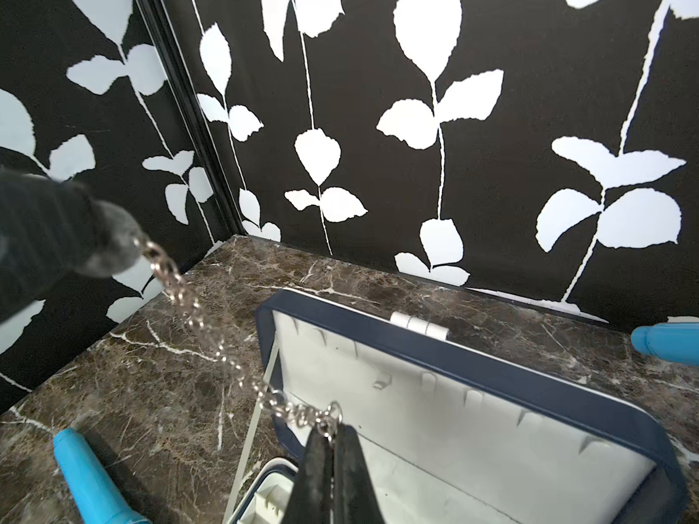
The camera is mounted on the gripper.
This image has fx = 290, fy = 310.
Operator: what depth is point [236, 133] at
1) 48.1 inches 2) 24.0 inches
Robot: 2
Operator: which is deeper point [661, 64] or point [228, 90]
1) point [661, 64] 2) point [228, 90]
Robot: 2
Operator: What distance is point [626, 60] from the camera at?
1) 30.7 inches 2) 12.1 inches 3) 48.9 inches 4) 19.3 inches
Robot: 2
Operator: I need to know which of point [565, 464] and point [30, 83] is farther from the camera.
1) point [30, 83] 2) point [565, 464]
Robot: 1
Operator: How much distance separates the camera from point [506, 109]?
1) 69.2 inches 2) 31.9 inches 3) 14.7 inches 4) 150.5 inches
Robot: 3
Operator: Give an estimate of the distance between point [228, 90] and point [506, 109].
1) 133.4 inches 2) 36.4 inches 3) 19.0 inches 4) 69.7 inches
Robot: 3
